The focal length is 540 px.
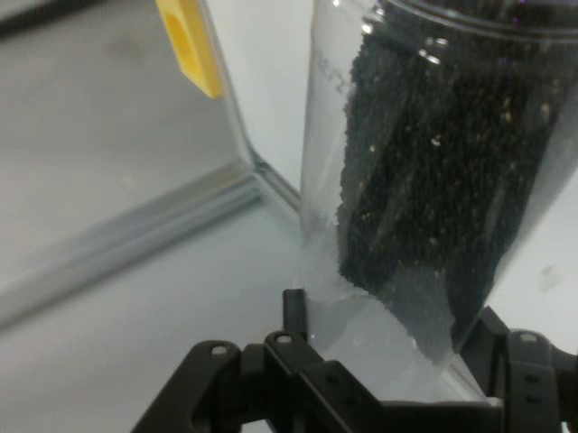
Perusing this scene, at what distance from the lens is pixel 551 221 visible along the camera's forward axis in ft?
1.016

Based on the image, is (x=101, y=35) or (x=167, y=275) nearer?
(x=167, y=275)

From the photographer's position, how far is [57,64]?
1447mm

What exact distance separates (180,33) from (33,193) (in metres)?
0.416

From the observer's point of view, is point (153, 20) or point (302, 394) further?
point (153, 20)

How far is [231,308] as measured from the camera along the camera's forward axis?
818 mm

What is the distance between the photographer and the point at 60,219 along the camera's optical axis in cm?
99.8

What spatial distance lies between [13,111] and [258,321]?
2.793ft

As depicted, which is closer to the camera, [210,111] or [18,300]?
[18,300]

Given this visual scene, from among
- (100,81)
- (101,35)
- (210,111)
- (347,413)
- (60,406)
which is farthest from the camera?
(101,35)

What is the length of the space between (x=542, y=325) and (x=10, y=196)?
97.5 cm

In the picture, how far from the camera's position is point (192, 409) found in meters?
0.105

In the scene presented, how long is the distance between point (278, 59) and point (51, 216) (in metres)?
0.633

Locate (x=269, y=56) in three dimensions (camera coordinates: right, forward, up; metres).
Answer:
(-0.021, 0.578, 0.169)

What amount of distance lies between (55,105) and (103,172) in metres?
0.303

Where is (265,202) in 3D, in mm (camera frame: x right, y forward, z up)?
(-43, 995, 25)

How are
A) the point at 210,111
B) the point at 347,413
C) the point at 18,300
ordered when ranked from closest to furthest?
1. the point at 347,413
2. the point at 18,300
3. the point at 210,111

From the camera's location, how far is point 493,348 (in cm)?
14.6

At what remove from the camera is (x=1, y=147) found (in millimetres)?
1153

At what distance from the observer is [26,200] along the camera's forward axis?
3.382 ft

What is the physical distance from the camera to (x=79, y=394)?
29.13 inches

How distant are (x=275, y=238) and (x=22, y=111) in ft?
2.422

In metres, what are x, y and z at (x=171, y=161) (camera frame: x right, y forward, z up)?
(-0.241, 1.114, 0.112)
